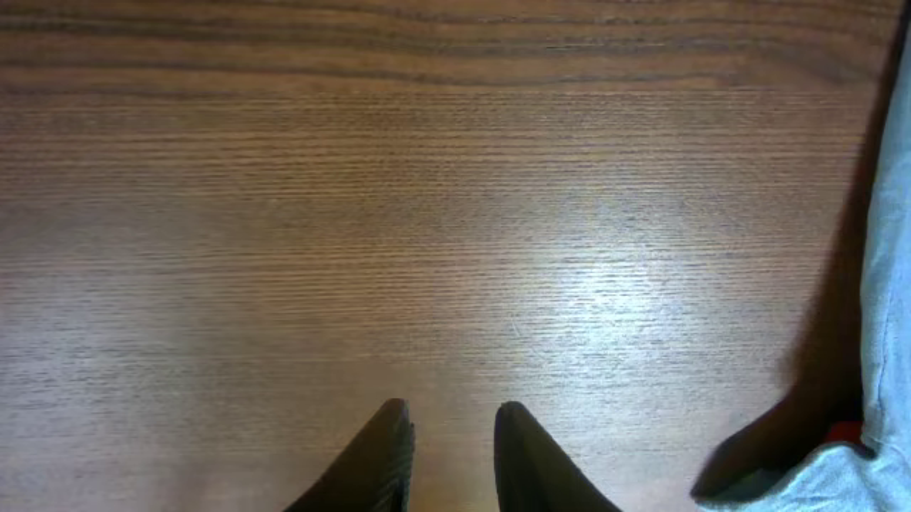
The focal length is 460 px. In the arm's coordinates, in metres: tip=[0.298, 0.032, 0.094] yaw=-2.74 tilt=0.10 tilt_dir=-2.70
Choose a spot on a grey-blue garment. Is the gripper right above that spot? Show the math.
Grey-blue garment: pixel (849, 478)
Going straight down, the gripper lands at: (426, 235)
Gap right in the image: about 0.210 m
Gap up in the image: about -0.126 m
Image right, in the arm's axes = (cos(yaw), sin(yaw)) = (cos(-2.74), sin(-2.74)) = (-0.920, -0.391)
Image up, in the arm's axes = (-sin(yaw), cos(yaw)) = (0.391, -0.920)
Move = gap right * image right + gap up * image up = 0.210 * (-0.920, -0.391) + (-0.126) * (0.391, -0.920) = (-0.242, 0.034) m
Target = tip + move = (0.298, 0.032) + (-0.242, 0.034) = (0.056, 0.066) m
Length of the move = sqrt((-0.242)^2 + 0.034^2) = 0.244 m
Lined up (within 0.02 m)? 0.244 >= 0.02, so no
